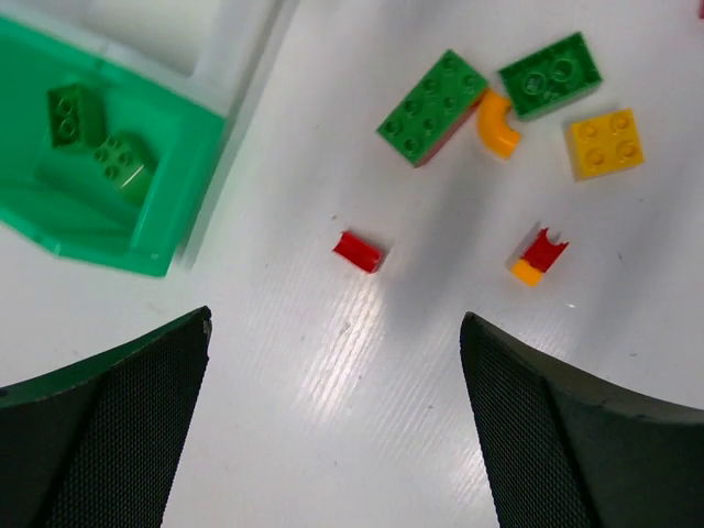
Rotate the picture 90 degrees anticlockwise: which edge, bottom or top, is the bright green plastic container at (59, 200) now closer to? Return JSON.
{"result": "bottom"}
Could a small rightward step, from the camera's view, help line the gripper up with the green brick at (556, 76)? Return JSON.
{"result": "yes"}
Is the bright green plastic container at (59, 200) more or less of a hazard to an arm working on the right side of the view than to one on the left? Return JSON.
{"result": "less"}
